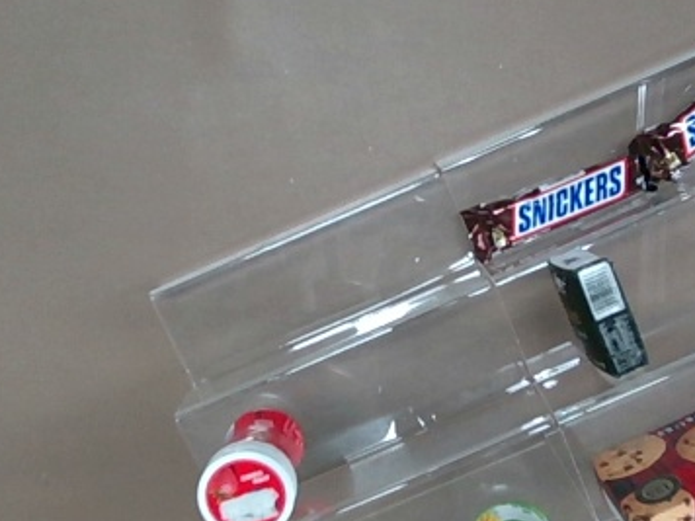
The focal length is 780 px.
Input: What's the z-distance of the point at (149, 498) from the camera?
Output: 0.612 metres.
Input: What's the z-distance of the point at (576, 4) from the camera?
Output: 0.563 metres.
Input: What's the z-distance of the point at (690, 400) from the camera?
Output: 0.462 metres.
